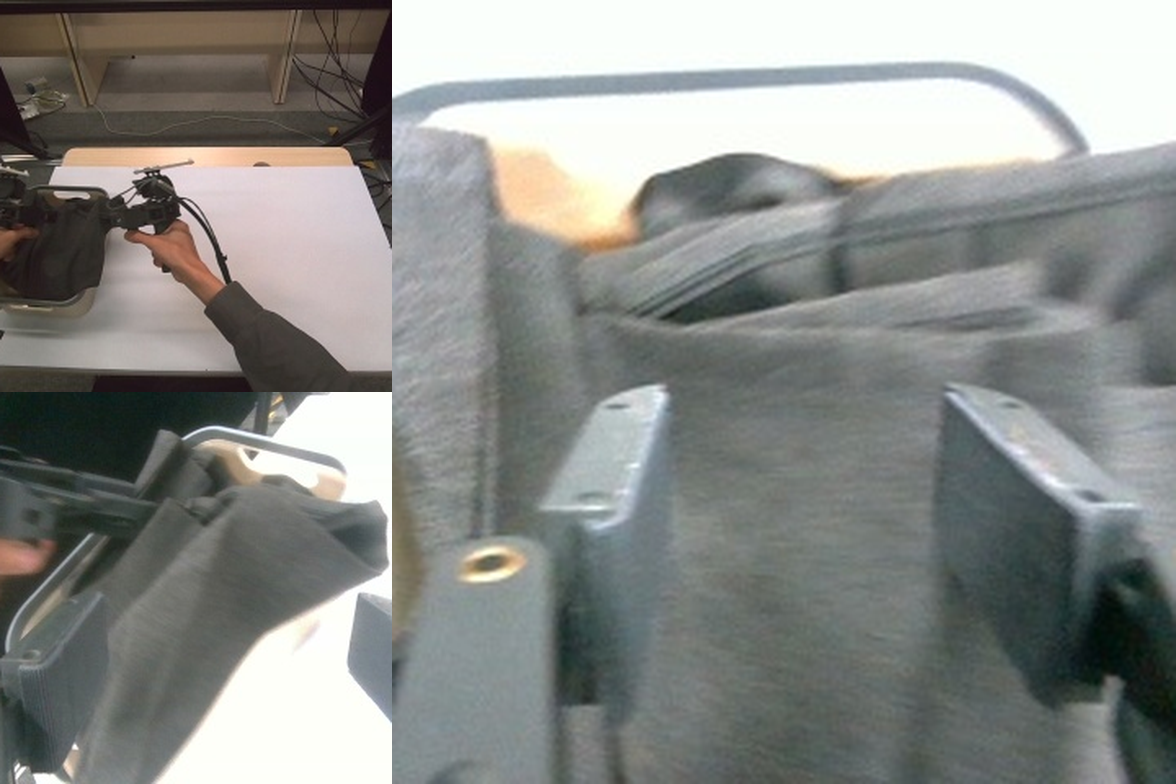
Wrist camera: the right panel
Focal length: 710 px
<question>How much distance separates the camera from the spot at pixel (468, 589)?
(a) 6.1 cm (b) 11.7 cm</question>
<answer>a</answer>
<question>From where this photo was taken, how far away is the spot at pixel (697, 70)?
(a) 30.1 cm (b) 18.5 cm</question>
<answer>b</answer>
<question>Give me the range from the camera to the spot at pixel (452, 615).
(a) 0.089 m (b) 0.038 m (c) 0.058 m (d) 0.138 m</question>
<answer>c</answer>
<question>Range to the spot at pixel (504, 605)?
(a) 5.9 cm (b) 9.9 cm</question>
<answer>a</answer>
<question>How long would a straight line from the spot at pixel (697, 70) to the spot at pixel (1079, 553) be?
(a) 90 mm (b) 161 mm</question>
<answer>b</answer>
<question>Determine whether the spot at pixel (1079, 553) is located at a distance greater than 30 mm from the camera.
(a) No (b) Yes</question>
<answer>b</answer>
